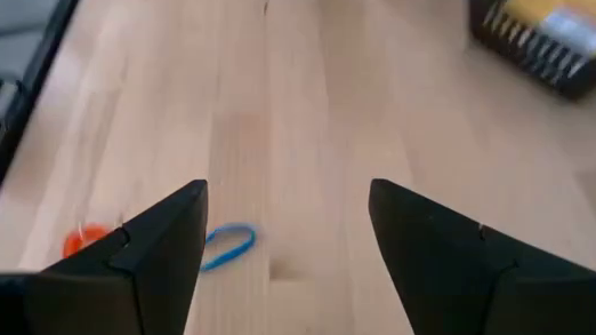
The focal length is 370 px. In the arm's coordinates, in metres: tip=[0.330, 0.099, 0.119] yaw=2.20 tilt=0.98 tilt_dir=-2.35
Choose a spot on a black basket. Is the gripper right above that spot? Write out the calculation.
Black basket: at (563, 70)
Where the gripper would land: (330, 290)
Offset right in the image ≈ 0.158 m
Offset up in the image ≈ 0.116 m
Image right, in the arm's axes = (cos(yaw), sin(yaw)) = (cos(2.20), sin(2.20)) = (-0.589, 0.808)
Image up, in the arm's axes = (-sin(yaw), cos(yaw)) = (-0.808, -0.589)
Move = offset right · image right + offset up · image up = 0.158 · (-0.589, 0.808) + 0.116 · (-0.808, -0.589) = (-0.187, 0.059) m
Goal = tip + move = (0.330, 0.099) + (-0.187, 0.059) = (0.143, 0.158) m
Distance to move = √((-0.187)² + 0.059²) = 0.196 m
Lined up (within 0.02 m)? 0.196 ≥ 0.02, so no
